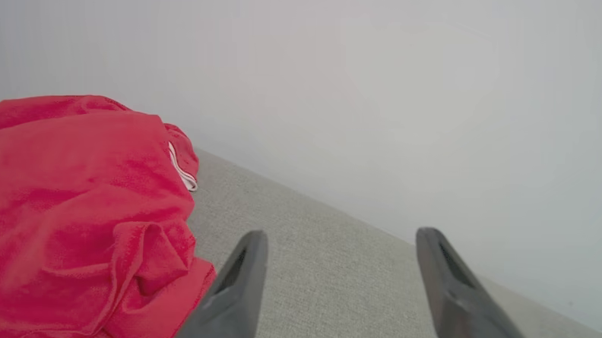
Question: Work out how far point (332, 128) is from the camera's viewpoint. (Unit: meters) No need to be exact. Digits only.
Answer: 0.60

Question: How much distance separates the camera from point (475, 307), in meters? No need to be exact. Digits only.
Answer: 0.07

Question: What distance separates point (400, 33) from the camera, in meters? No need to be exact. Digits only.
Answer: 0.53

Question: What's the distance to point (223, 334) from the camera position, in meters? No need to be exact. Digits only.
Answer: 0.08

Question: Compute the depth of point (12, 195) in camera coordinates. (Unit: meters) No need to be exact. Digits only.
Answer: 0.27

